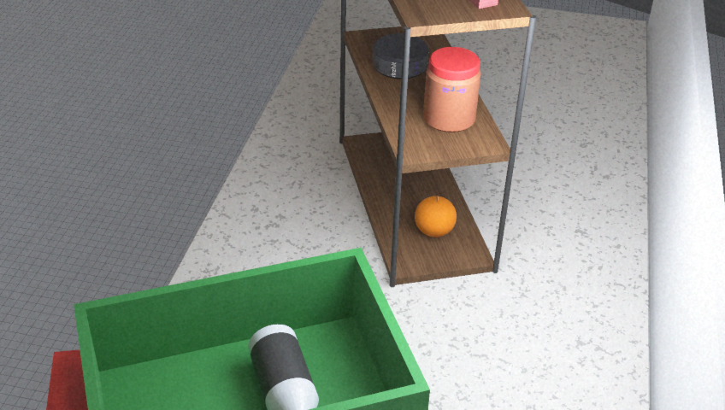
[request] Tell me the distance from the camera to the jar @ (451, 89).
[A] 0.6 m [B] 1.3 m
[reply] B
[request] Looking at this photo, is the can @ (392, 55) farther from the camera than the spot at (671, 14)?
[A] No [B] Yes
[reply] A
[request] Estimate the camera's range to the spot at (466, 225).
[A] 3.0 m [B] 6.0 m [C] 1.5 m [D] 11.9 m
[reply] C
